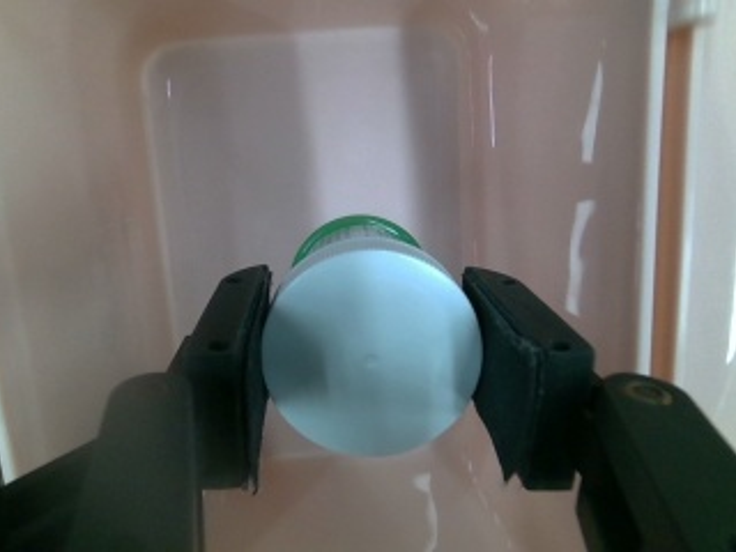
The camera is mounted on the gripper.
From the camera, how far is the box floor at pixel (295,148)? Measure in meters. From the viewpoint of this photo, the box floor at pixel (295,148) is 0.226 metres away.
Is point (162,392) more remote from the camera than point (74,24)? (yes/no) no
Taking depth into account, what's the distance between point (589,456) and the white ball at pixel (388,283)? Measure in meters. This photo doesn't show any white ball.
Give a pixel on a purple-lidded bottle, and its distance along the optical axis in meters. I don't see any purple-lidded bottle in this image.
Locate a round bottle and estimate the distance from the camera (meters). (371,346), 0.088 metres
